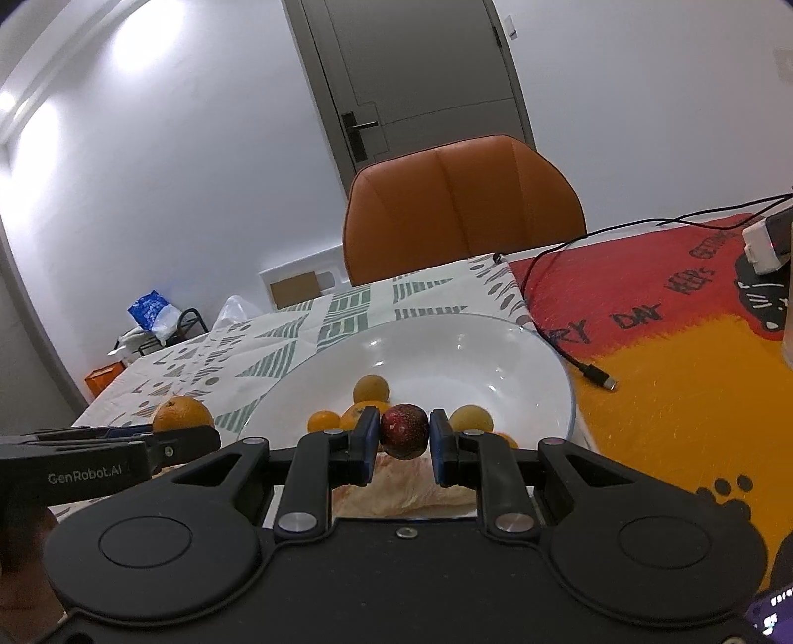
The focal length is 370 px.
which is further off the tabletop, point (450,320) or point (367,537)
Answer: point (367,537)
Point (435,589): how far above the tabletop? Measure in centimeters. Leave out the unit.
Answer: 12
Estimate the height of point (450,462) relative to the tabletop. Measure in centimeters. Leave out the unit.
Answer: 10
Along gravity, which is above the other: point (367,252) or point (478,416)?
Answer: point (478,416)
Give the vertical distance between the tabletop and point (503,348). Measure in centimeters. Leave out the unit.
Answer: 3
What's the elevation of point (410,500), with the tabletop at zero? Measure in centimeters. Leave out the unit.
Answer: 2
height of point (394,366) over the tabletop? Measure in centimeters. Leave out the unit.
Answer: 2
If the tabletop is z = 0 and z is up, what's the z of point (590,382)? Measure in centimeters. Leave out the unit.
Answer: 0
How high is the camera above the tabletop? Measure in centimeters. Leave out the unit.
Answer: 17
